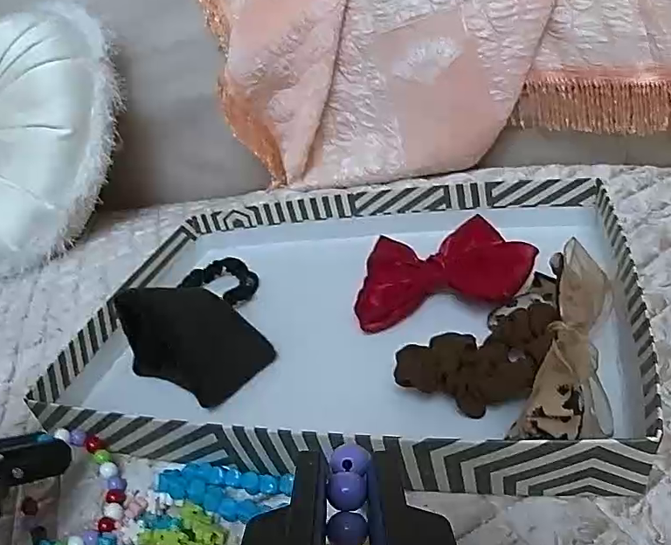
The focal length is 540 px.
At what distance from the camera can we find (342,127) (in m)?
0.528

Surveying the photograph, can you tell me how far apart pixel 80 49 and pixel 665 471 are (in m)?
0.688

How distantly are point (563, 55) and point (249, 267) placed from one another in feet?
1.025

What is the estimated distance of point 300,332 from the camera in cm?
32.6

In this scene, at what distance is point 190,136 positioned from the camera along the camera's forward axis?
0.643 metres

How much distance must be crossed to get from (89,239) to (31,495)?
418mm

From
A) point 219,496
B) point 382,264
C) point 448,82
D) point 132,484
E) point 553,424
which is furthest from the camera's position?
point 448,82

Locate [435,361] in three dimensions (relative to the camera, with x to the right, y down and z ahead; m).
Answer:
(0.048, 0.042, 0.252)

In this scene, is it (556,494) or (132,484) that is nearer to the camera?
(556,494)

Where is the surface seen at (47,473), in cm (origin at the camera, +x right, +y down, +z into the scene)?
(-14.4, 9.7, 22.7)

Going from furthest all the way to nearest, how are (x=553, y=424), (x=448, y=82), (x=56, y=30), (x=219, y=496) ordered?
(x=56, y=30), (x=448, y=82), (x=219, y=496), (x=553, y=424)

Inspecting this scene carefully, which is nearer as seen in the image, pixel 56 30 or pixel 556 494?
pixel 556 494

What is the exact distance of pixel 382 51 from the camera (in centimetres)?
47.5

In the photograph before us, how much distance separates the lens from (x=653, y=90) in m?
0.373

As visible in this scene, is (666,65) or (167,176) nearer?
(666,65)

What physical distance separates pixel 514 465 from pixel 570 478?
2.4cm

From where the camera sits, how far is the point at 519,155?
1.524 feet

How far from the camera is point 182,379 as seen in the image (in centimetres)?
30.2

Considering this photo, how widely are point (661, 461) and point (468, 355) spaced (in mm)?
103

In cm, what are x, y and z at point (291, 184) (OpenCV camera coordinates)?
(-4.6, -9.3, 56.7)

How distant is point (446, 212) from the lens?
382mm

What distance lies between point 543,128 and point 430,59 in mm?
116

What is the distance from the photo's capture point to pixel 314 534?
84 millimetres
